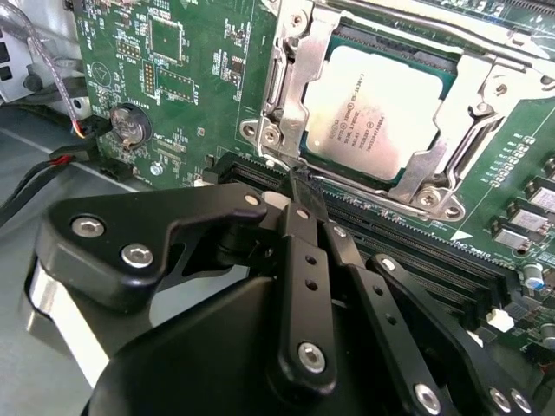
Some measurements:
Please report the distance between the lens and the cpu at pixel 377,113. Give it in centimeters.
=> 12.2 cm
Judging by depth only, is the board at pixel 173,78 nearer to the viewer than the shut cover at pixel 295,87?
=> No
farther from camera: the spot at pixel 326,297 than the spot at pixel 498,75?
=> No
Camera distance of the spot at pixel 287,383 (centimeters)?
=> 6.1 cm
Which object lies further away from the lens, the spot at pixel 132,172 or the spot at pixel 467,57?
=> The spot at pixel 132,172
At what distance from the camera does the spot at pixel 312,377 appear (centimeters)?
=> 6.2 cm
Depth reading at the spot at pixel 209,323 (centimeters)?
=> 7.0 cm
